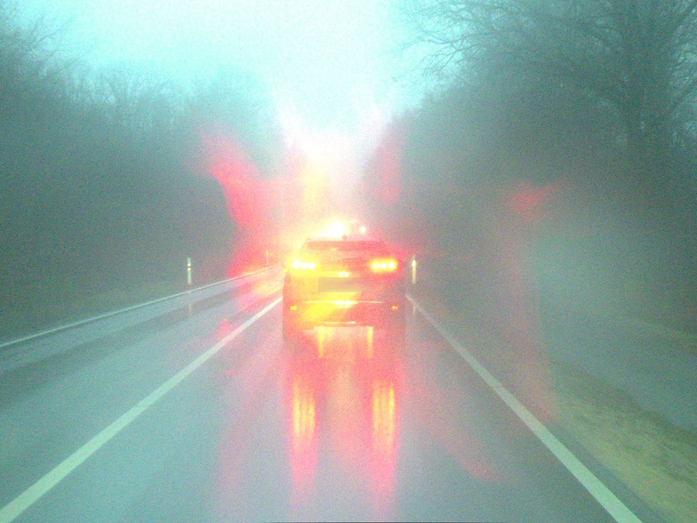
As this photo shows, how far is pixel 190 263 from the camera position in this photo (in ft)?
178

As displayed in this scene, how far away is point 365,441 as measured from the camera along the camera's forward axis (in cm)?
1995

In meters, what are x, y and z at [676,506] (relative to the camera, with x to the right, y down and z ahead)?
(1.92, 1.42, 8.70)

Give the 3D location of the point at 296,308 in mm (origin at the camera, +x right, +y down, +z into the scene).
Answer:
(-699, 628, 20039)

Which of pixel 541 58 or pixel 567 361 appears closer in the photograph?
pixel 567 361

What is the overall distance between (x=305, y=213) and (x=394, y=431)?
3149 millimetres

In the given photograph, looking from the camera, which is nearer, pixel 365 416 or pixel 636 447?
pixel 636 447

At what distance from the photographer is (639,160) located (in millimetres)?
43945

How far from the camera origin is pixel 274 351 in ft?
65.6

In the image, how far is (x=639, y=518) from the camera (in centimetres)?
798

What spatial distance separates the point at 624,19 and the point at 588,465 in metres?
35.8

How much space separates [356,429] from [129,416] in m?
8.49

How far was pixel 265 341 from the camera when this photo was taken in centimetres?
2011

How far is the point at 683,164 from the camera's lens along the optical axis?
45.0 m

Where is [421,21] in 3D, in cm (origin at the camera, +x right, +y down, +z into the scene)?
(210, -681, 4257)

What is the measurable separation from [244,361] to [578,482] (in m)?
10.7

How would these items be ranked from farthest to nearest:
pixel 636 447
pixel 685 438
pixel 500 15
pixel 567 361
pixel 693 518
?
pixel 500 15, pixel 567 361, pixel 685 438, pixel 636 447, pixel 693 518

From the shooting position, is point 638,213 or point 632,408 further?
point 638,213

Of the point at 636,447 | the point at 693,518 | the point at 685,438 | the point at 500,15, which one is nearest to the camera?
the point at 693,518

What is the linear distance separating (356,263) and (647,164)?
25.6 meters

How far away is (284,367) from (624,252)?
25.7 metres

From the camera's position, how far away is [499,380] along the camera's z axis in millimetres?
15938

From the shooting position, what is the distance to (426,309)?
20.1 m
